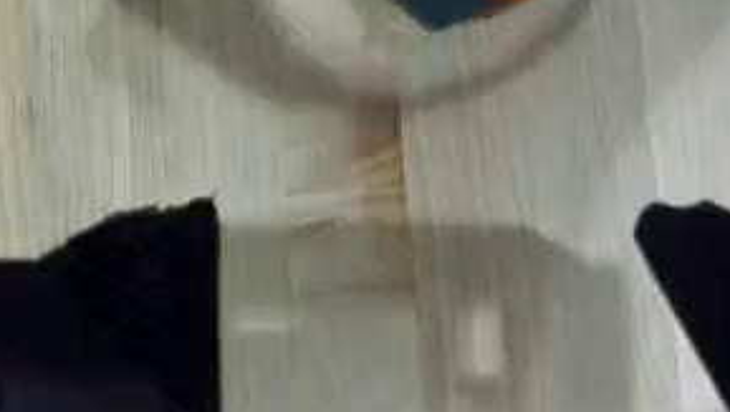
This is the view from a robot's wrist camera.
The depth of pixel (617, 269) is 0.36 m.
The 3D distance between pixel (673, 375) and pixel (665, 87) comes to 0.11 m.
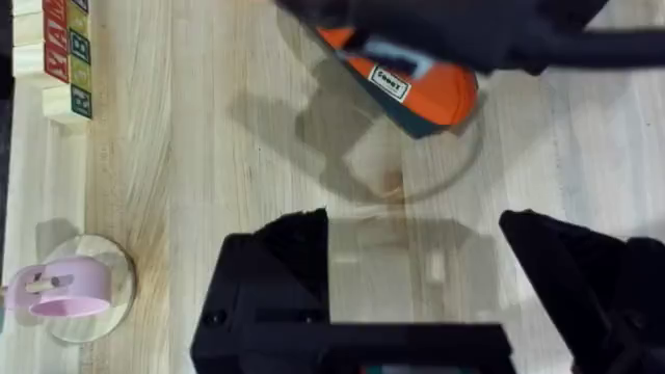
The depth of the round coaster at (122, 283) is 0.36 m.
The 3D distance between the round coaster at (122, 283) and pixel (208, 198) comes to 0.11 m.
